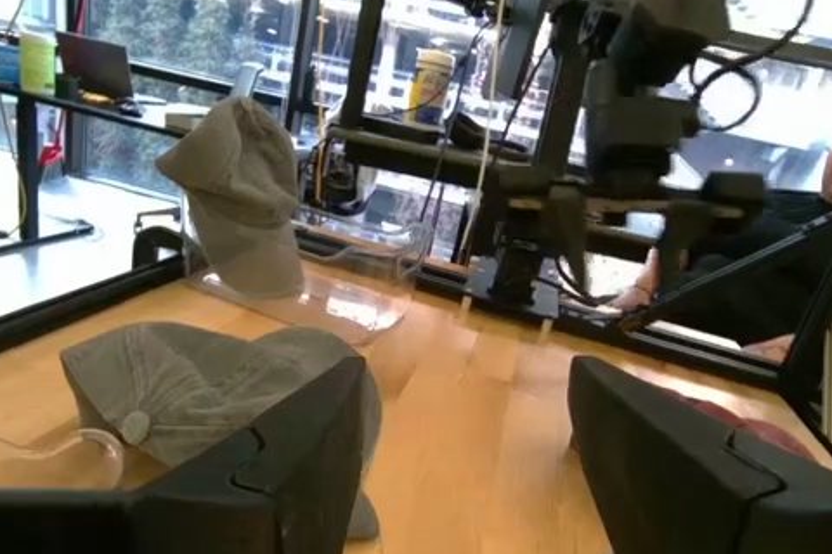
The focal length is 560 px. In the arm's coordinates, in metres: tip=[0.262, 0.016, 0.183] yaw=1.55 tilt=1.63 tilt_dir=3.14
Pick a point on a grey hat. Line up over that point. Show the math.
Grey hat: pixel (172, 381)
Spot straight below the gripper: below the image
Gap right in the image ≈ -0.117 m
Gap up in the image ≈ 0.184 m
Image right, in the arm's axes = (cos(yaw), sin(yaw)) = (cos(1.55), sin(1.55)) = (0.021, 1.000)
Image up, in the arm's axes = (-sin(yaw), cos(yaw)) = (-1.000, 0.021)
Move = gap right × image right + gap up × image up = -0.117 × (0.021, 1.000) + 0.184 × (-1.000, 0.021) = (-0.186, -0.113) m
New position = tip + move = (0.262, 0.016) + (-0.186, -0.113) = (0.076, -0.097) m
Length of the move = √((-0.186)² + (-0.113)²) = 0.218 m
Lined up to begin with (within 0.02 m)? 0.218 ≥ 0.02, so no
